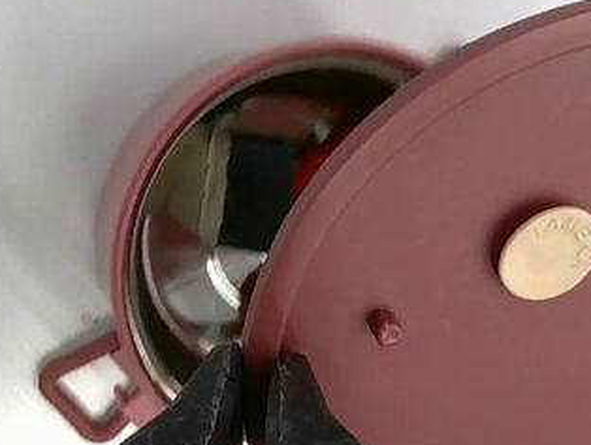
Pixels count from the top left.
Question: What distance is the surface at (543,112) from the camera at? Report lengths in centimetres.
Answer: It's about 13.2 cm away.

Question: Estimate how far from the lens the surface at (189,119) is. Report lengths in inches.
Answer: Maybe 8.6 in.

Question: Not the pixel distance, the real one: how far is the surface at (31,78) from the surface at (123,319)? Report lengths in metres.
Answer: Roughly 0.098 m in a straight line.

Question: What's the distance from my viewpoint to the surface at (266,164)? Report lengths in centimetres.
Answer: Estimated at 24.9 cm.

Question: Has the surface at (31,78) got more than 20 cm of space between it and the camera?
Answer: yep

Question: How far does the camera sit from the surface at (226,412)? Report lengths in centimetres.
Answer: About 10.7 cm from the camera.

